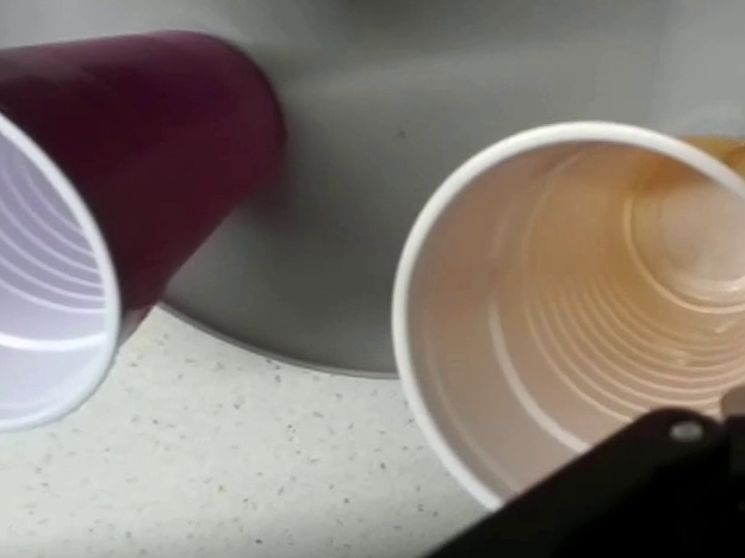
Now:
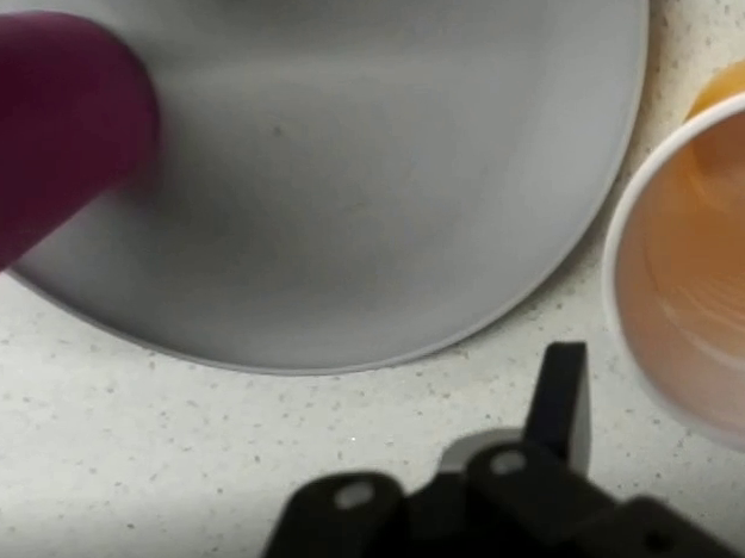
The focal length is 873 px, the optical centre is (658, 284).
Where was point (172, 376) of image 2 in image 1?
[298, 388]
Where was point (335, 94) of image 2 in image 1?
[457, 93]
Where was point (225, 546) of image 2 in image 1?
[352, 556]
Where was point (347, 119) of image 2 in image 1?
[469, 117]
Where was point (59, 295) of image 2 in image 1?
[190, 313]
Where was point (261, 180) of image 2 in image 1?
[385, 184]
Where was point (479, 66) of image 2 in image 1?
[601, 53]
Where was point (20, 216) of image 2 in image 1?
[186, 227]
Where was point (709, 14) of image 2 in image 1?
out of view
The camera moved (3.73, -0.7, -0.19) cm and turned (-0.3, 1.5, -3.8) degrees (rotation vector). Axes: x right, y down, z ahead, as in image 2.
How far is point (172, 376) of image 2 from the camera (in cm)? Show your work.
Same point in image 1: (298, 388)
Lens distortion: small
Without the rotation = (298, 388) rotated by (0.3, -1.5, 3.8) degrees = (265, 359)
Shift in x = 265 - 172 = 93 px
Pixels from centre = 265 - 658 = -393 px
Depth = (focal length * move right - pixels from centre * move ahead) / shift = (873 * 3.73 - (-393) * (-0.19)) / 93 = (3256.29 - 74.67) / 93 = 3181.62 / 93 = 34.2 cm
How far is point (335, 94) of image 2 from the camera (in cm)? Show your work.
Same point in image 1: (457, 93)
Lens distortion: small
Without the rotation = (457, 93) rotated by (0.3, -1.5, 3.8) degrees = (446, 73)
Shift in x = 446 - 335 = 111 px
Pixels from centre = 446 - 658 = -212 px
Depth = (focal length * move right - pixels from centre * move ahead) / shift = (873 * 3.73 - (-212) * (-0.19)) / 111 = (3256.29 - 40.28) / 111 = 3216.01 / 111 = 29.0 cm
